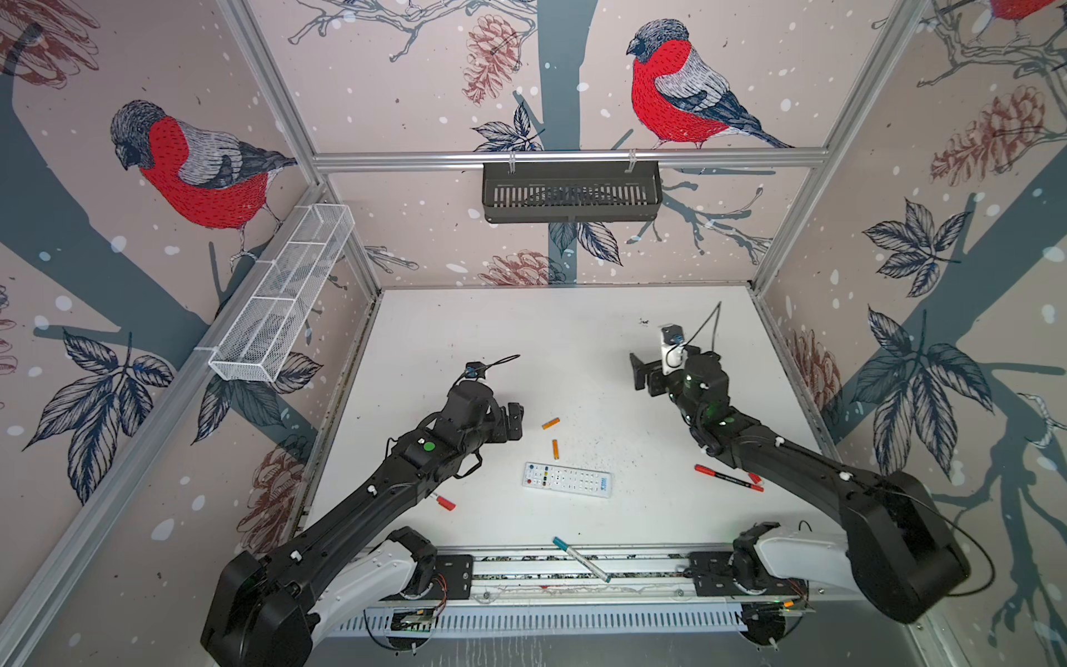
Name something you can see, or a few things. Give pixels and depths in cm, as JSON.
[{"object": "teal capped pen", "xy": [555, 540], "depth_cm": 78.7}]
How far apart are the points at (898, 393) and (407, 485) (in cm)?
88.3
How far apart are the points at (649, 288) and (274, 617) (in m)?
1.126
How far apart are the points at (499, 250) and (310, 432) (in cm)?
68.5
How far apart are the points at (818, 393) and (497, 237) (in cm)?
93.4
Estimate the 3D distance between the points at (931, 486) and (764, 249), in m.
0.697
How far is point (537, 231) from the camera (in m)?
1.156
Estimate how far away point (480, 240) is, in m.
1.175
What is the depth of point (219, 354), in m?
0.659
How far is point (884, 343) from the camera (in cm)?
79.3
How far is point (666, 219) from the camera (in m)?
1.118
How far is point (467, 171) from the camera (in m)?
1.035
